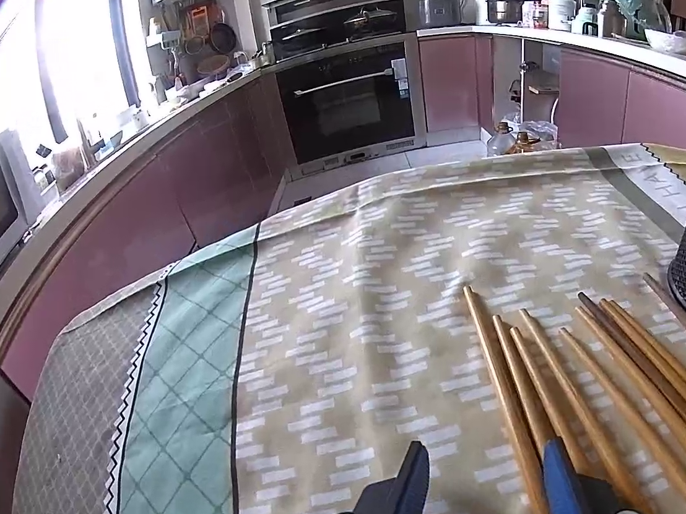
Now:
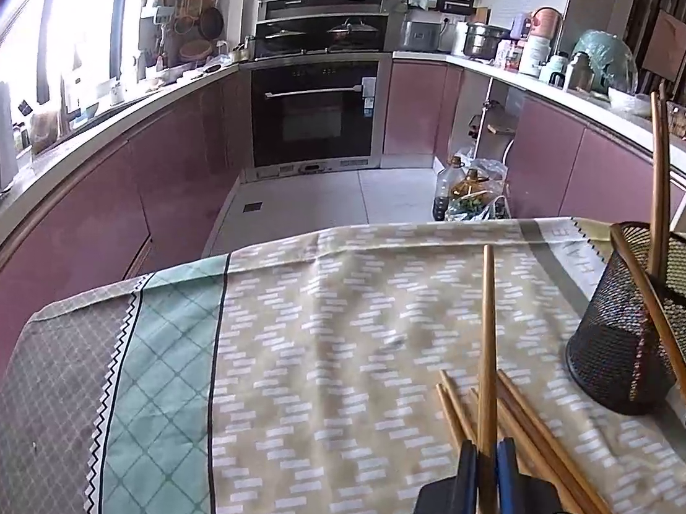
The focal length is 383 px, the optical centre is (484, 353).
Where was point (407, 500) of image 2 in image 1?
[489, 483]
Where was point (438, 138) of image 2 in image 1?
[480, 108]
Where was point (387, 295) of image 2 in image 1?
[445, 235]
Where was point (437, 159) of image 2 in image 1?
[483, 130]
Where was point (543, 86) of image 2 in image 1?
[578, 37]
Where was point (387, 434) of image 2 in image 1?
[457, 396]
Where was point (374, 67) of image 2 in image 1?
[400, 49]
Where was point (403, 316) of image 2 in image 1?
[466, 254]
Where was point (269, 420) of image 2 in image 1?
[304, 394]
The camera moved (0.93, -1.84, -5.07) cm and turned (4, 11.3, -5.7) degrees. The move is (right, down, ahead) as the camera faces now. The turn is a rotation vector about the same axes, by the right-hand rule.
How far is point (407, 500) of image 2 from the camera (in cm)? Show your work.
Same point in image 1: (489, 483)
Lens distortion: too large to triangulate
Depth ≈ 17.6 cm
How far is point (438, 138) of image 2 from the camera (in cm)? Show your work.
Same point in image 1: (480, 108)
Lens distortion: too large to triangulate
Depth ≈ 214.9 cm
